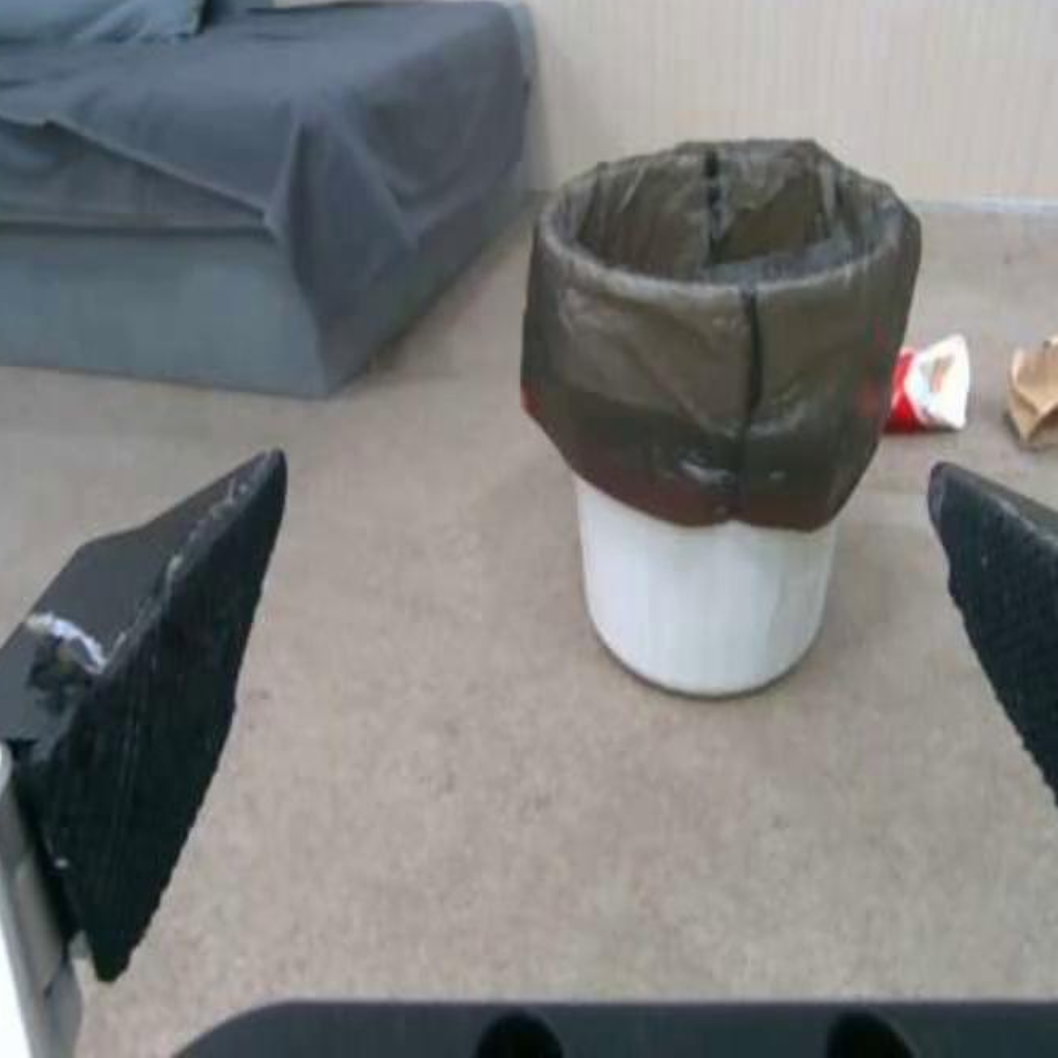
Question: What's the trash bin's width? (Unit: centimetres) Tell me briefly.
Answer: 25.5cm wide.

Question: At what distance from the camera does the red-and-white carton appear? (Unit: centimetres) Answer in a sentence.
Answer: That's 85.4cm.

